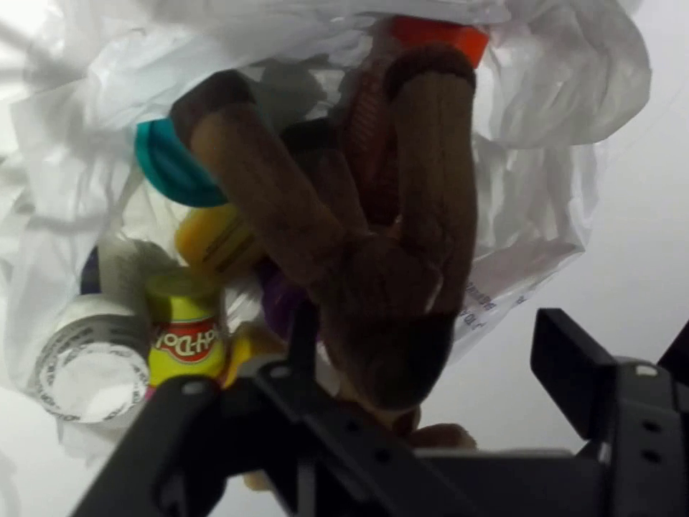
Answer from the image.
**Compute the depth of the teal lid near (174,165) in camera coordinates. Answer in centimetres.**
That's 19.8 cm.

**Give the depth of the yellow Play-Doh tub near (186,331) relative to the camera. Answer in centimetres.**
It's roughly 25.3 cm from the lens.

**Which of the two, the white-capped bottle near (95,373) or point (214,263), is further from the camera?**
Point (214,263) is farther.

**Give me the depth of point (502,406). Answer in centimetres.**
Somewhere near 50.1 cm.

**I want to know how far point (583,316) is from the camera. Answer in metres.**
Approximately 0.471 m.

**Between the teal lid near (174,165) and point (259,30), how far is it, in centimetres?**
Somewhere around 5.8 cm.

